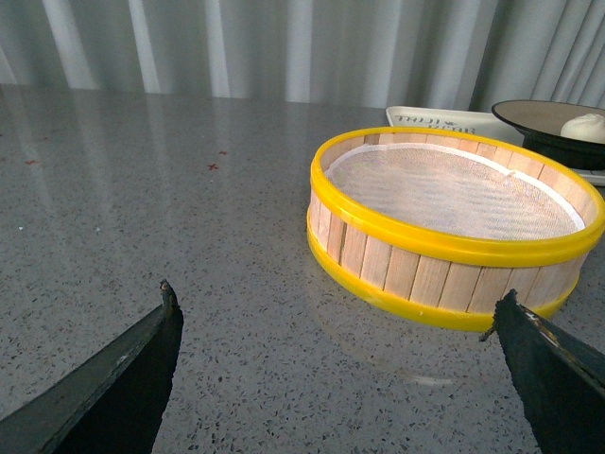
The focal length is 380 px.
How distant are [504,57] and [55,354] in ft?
2.58

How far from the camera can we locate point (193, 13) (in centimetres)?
66.9

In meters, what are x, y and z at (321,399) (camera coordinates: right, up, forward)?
(0.010, -0.086, 0.195)

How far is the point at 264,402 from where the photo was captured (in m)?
0.19

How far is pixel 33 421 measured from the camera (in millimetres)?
60

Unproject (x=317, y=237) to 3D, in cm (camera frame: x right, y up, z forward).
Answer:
(1.2, -0.4, 29.3)

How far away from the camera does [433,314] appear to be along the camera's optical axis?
0.24 m

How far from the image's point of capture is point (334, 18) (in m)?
0.66

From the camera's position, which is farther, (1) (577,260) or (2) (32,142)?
(2) (32,142)

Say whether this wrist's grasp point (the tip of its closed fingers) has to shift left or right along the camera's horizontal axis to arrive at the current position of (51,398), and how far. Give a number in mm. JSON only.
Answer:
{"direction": "left", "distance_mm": 52}

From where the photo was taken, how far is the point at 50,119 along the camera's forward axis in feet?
1.93

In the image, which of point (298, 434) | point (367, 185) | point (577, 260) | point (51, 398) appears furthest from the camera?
point (367, 185)

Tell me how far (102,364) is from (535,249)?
0.732 feet

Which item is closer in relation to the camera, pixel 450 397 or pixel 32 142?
pixel 450 397

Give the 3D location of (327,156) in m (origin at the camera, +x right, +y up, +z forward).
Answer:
(0.022, 0.067, 0.333)

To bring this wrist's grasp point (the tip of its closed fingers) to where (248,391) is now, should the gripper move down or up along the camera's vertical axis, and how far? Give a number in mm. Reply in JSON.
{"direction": "down", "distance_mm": 62}

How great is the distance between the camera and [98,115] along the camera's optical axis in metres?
0.62

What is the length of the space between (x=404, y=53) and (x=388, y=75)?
44 millimetres

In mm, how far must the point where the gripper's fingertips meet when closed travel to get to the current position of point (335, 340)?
136

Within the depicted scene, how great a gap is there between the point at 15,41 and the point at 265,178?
65.3 centimetres

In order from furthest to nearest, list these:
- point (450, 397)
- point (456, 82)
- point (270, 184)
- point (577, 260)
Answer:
point (456, 82), point (270, 184), point (577, 260), point (450, 397)

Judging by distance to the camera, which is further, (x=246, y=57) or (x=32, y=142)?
(x=246, y=57)

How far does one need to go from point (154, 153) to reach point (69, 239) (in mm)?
202

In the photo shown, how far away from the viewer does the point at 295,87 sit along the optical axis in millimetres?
717

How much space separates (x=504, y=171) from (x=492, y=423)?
25.6cm

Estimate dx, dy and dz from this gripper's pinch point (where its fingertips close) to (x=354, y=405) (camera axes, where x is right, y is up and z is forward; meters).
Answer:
(0.018, -0.067, 0.092)

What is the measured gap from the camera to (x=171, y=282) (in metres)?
0.27
